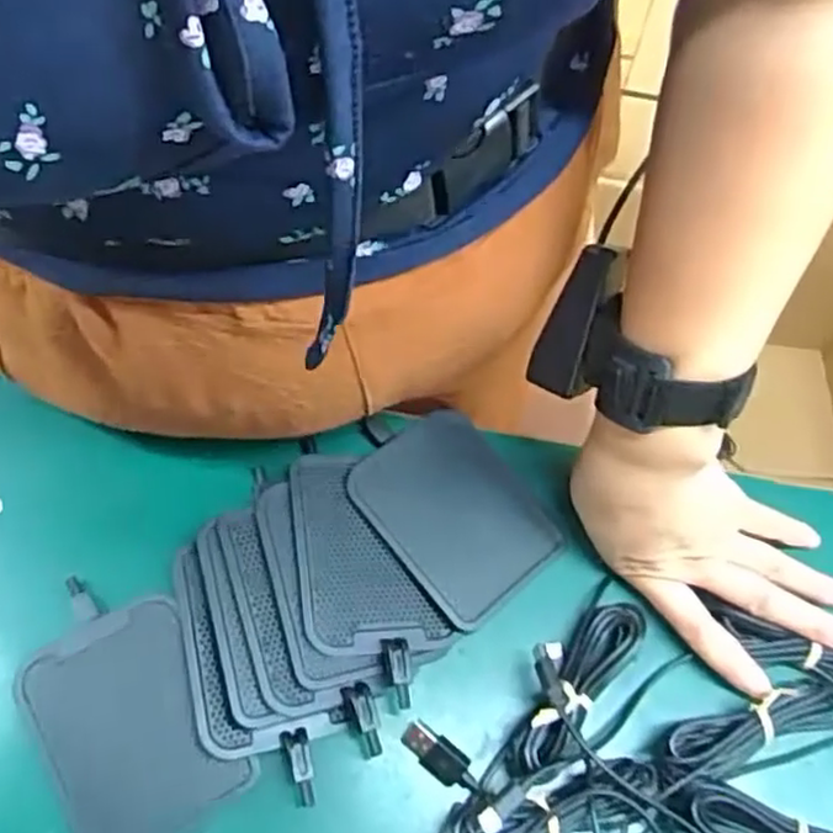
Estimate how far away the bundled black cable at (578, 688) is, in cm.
38.7
